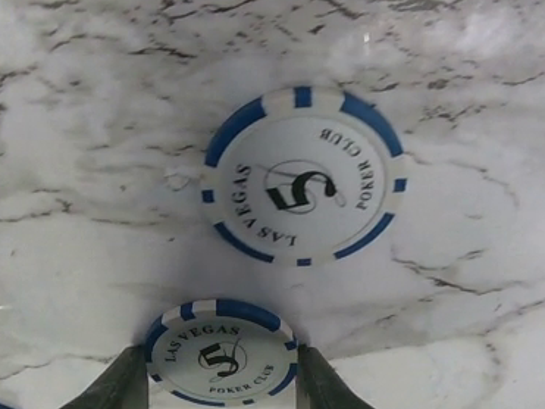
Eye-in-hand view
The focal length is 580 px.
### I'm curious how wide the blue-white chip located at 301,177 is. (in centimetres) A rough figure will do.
4

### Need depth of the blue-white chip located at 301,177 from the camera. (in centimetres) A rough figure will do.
11

